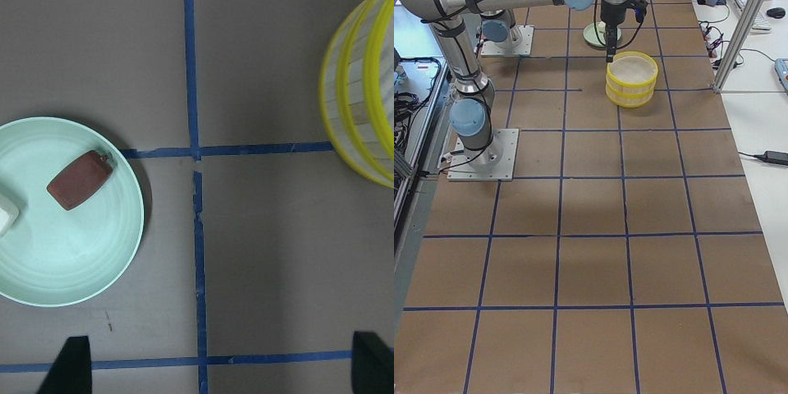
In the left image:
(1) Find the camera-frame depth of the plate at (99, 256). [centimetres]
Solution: 46.7 cm
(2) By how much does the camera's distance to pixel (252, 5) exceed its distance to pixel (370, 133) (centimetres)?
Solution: 7.3 cm
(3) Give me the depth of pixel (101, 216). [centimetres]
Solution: 46.3 cm
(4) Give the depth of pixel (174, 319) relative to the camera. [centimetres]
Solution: 48.6 cm
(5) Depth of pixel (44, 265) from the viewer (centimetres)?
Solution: 46.7 cm
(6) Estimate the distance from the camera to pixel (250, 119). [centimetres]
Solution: 46.2 cm
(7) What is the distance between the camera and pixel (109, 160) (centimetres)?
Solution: 44.5 cm
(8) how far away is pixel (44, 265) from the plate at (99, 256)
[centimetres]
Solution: 6.1 cm
